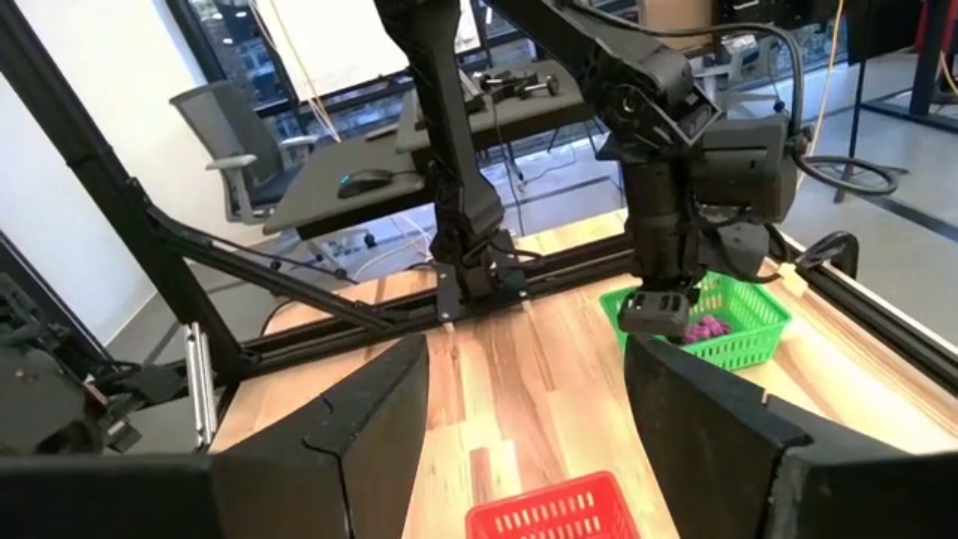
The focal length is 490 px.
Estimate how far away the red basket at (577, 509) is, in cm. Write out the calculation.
Physical size ≈ 10.2 cm
Edges: (482, 505), (626, 505)
Size in the image = 626 − 482 = 144 px
Distance = focal length × physical size / size in the image = 490 × 10.2 / 144 = 34.7 cm
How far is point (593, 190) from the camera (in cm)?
291.3
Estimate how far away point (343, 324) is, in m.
0.698
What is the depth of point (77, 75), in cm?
259.1
